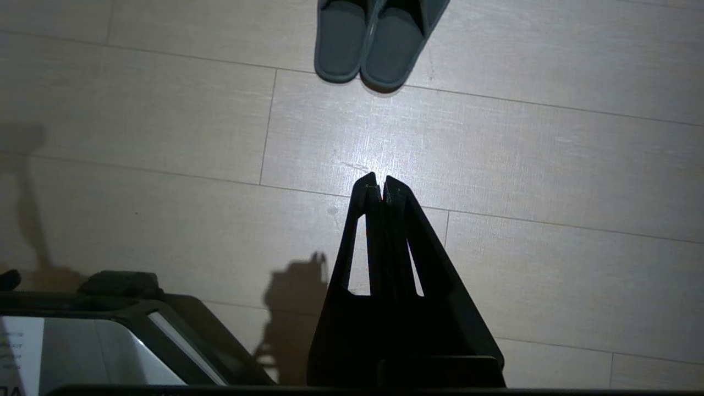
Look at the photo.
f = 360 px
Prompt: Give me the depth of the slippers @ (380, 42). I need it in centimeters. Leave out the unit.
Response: 57.9

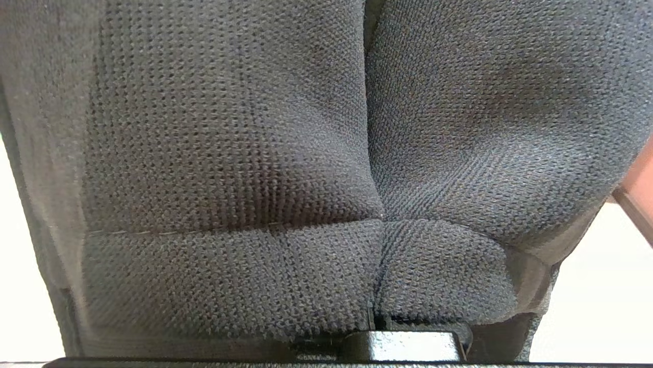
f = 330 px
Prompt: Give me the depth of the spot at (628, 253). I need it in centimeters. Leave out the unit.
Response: 90.8

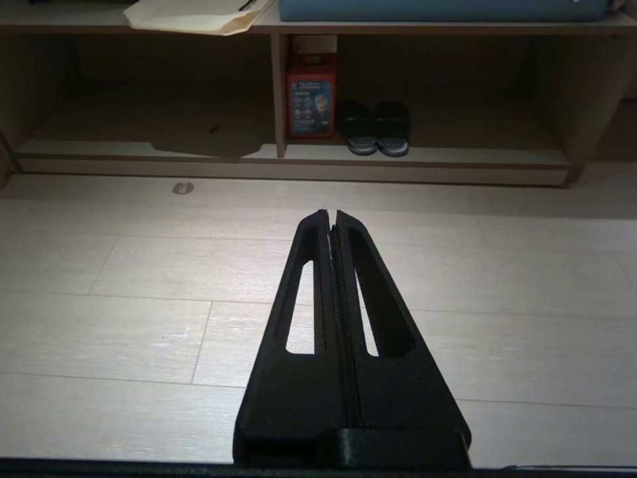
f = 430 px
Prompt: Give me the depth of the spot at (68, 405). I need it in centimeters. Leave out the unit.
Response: 74.9

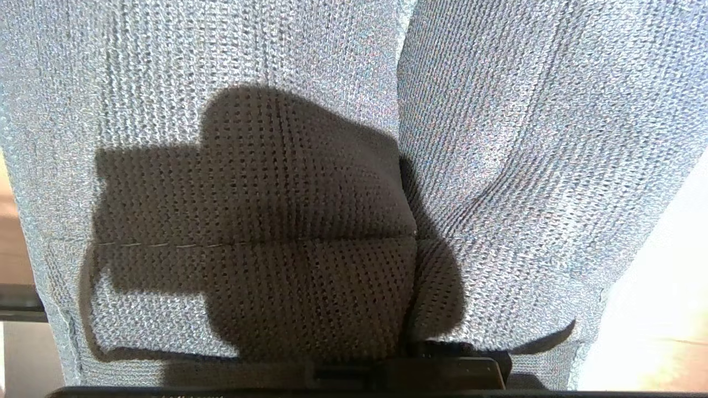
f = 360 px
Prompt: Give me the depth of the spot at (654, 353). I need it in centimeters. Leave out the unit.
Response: 57.6

